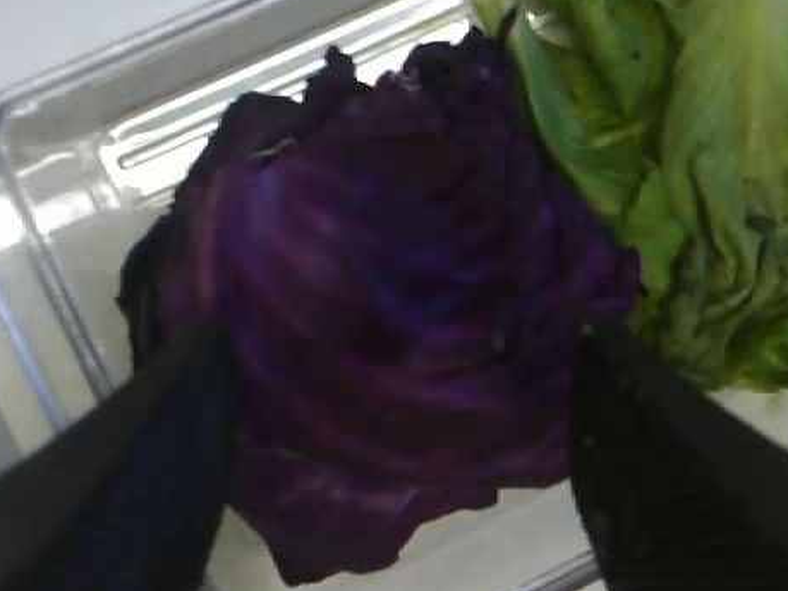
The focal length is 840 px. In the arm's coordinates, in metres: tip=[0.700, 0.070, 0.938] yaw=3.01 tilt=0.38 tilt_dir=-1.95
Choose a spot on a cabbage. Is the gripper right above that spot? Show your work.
Cabbage: pixel (395, 263)
Spot straight below the gripper: (378, 328)
Gap right in the image: about 0.003 m
Gap up in the image: about 0.013 m
Image right, in the arm's axes = (cos(yaw), sin(yaw)) = (cos(3.01), sin(3.01)) = (-0.991, 0.131)
Image up, in the arm's axes = (-sin(yaw), cos(yaw)) = (-0.131, -0.991)
Move = gap right * image right + gap up * image up = 0.003 * (-0.991, 0.131) + 0.013 * (-0.131, -0.991) = (-0.005, -0.012) m
New position = tip + move = (0.700, 0.070) + (-0.005, -0.012) = (0.695, 0.058) m
Length of the move = sqrt((-0.005)^2 + (-0.012)^2) = 0.013 m
Lined up (within 0.02 m)? 0.013 < 0.02, so yes
